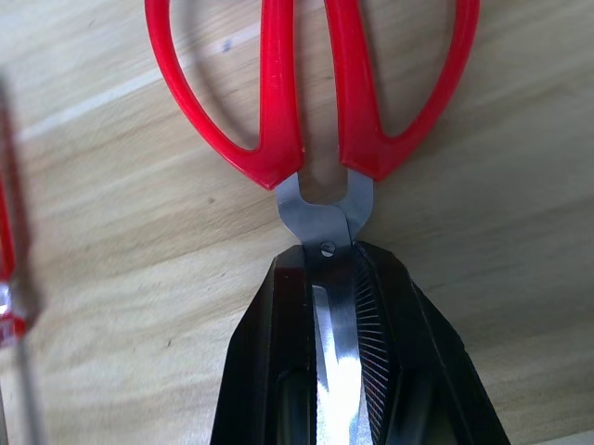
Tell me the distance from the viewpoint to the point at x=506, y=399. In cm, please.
9.8 cm
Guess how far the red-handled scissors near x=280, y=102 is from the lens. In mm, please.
105 mm
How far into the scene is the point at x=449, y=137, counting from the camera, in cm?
10.2 cm
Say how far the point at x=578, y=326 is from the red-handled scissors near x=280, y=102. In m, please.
0.102 m
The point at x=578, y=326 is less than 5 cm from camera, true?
no
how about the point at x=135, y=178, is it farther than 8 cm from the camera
yes
